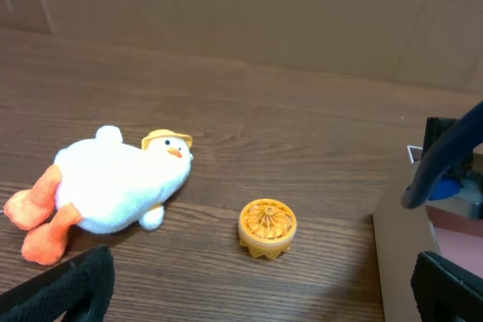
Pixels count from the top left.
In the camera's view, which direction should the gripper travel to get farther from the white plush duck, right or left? right
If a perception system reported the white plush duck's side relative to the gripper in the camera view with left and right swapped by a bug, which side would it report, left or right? right
